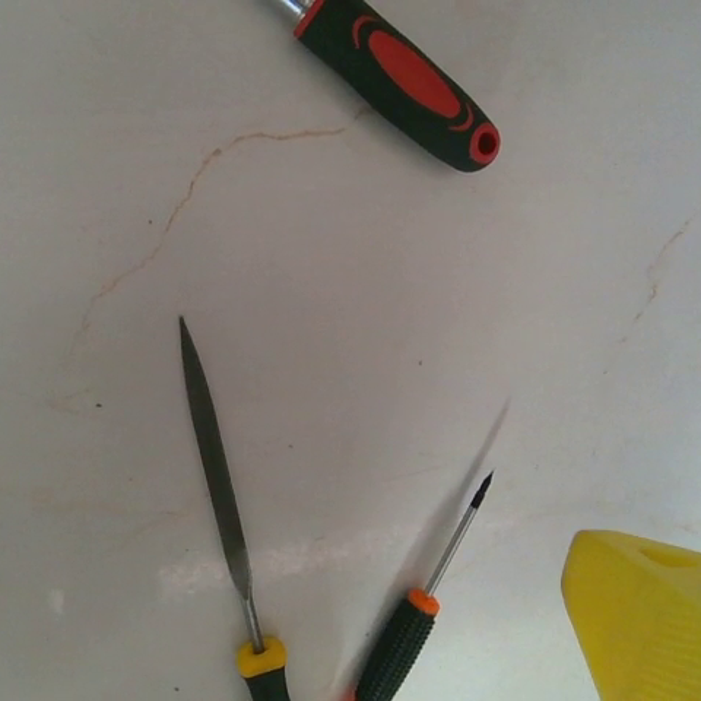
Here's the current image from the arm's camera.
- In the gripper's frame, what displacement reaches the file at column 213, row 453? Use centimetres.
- In the tool frame, the offset from the fingertips to the file at column 213, row 453 is 1.8 centimetres left, 3.6 centimetres down and 7.9 centimetres forward.
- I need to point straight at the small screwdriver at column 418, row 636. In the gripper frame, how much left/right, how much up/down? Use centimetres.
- Move the gripper 5.1 centimetres right and 10.2 centimetres down.
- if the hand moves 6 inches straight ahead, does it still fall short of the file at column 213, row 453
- No.
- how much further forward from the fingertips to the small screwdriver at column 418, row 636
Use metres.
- Still 0.065 metres.
